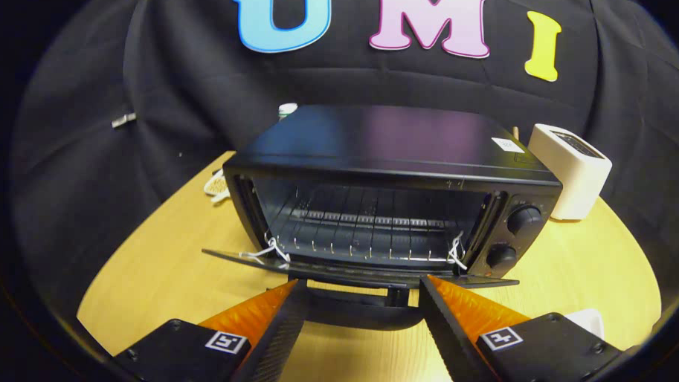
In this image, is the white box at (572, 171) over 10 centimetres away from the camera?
Yes.

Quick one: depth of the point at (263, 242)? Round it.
~28 centimetres.

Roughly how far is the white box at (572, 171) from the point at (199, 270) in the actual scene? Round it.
~68 centimetres.

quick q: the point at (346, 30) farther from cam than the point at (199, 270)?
Yes.

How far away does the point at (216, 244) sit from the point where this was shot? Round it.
~37 centimetres.

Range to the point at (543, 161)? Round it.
~40 centimetres.

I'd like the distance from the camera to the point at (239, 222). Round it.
~42 centimetres.

